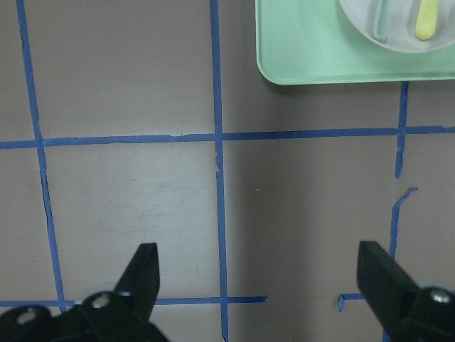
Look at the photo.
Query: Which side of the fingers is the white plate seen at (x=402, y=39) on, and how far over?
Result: From here, 7.6 in to the right.
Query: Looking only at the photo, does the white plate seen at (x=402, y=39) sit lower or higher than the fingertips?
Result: In the photo, the white plate seen at (x=402, y=39) appears higher than the fingertips.
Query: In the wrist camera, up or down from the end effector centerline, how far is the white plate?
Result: I'd say 5.7 in up.
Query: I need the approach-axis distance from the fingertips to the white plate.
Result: 11.6 in.
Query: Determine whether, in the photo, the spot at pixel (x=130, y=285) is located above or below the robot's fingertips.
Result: The spot at pixel (x=130, y=285) appears below the robot's fingertips in the photo.
